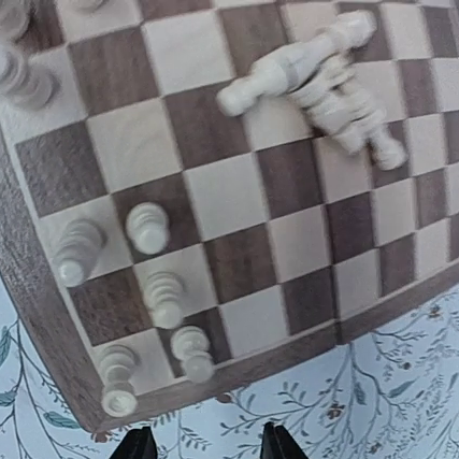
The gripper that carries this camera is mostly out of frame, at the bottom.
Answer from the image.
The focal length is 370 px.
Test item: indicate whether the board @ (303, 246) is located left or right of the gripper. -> right
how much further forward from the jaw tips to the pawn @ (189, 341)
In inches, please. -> 2.5in
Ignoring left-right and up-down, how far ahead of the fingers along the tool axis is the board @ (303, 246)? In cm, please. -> 8.7cm
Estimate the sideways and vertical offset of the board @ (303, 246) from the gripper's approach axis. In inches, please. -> right: 1.8in, up: 0.8in
